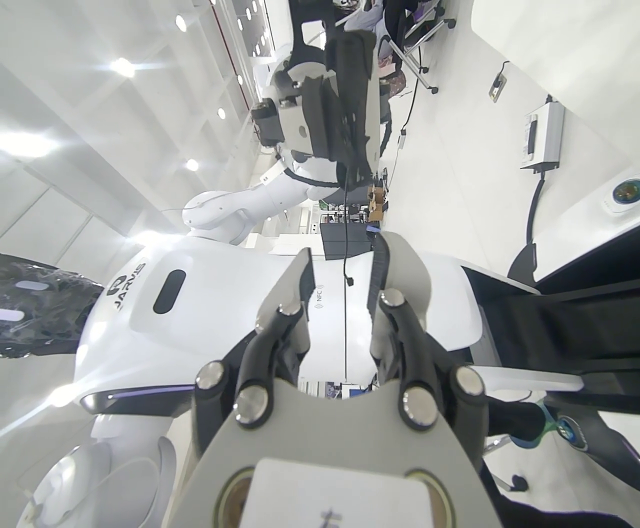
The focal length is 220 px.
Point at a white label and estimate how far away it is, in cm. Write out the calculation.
Position in the image: (287, 494)
Edges: (249, 493), (428, 493)
Size in the image = 428 - 249 = 179 px
Actual size ≈ 3.7 cm
Depth = focal length * actual size / size in the image = 220 * 3.7 / 179 = 4.5 cm
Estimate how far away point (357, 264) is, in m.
0.38
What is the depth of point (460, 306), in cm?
33.0
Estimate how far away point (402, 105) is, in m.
3.27
